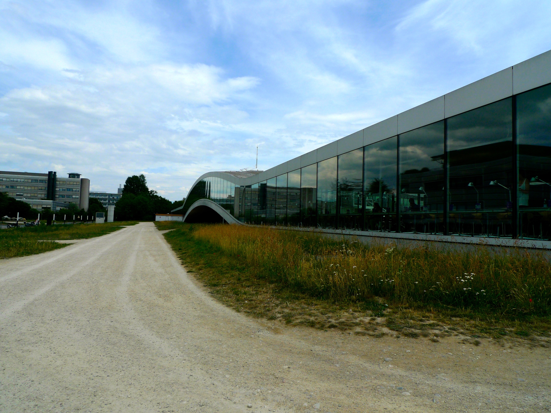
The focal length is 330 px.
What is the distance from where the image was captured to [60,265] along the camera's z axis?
1111cm

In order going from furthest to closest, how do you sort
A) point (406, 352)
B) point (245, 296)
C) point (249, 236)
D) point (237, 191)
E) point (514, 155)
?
point (237, 191) → point (249, 236) → point (514, 155) → point (245, 296) → point (406, 352)

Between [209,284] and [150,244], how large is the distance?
13971 mm

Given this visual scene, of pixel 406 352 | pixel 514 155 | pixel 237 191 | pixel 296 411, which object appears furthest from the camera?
pixel 237 191

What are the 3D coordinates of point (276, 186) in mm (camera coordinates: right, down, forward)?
(40, -1470, 24047)

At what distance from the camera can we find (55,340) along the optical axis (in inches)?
174

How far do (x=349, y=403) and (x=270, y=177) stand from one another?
2285cm

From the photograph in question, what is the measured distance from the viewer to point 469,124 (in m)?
9.77

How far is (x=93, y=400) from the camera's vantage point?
9.82ft

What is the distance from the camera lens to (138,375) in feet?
11.5

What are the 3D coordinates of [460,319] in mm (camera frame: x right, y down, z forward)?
(2923, 1783, 5242)

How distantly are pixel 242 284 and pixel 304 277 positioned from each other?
1.67m

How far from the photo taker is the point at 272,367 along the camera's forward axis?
375 centimetres

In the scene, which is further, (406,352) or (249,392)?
(406,352)

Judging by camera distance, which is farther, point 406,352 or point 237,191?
point 237,191

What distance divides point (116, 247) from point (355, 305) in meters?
15.9

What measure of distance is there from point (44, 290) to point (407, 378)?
7.56 meters

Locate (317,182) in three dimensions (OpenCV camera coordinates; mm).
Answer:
(2320, -1345, 18234)

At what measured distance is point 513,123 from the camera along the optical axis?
27.9 ft

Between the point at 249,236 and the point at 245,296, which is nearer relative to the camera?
the point at 245,296

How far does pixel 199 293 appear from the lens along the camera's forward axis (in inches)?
295

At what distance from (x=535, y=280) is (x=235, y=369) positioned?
5.52m

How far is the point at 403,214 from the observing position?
11.9 m
